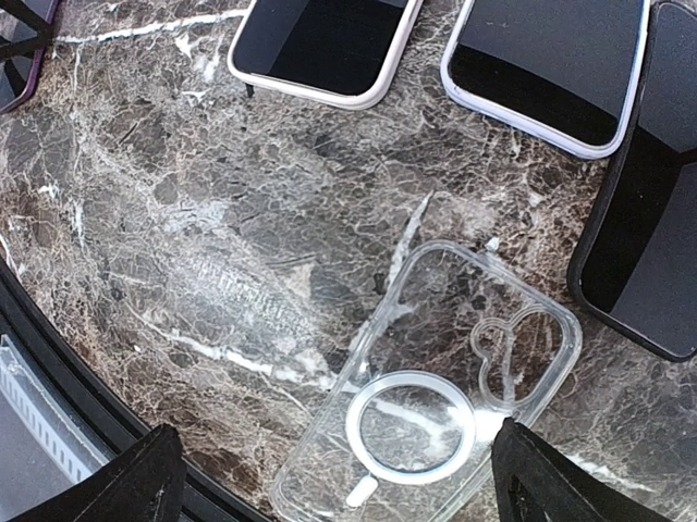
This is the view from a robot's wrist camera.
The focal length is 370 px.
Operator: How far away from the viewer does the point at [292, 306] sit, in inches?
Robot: 6.2 in
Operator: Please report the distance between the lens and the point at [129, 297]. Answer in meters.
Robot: 0.182 m
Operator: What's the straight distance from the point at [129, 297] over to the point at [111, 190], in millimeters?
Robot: 62 mm
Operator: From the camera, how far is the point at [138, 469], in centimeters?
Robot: 7.1 cm
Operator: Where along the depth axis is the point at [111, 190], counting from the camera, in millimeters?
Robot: 183 mm
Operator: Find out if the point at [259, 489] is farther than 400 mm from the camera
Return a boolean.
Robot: False
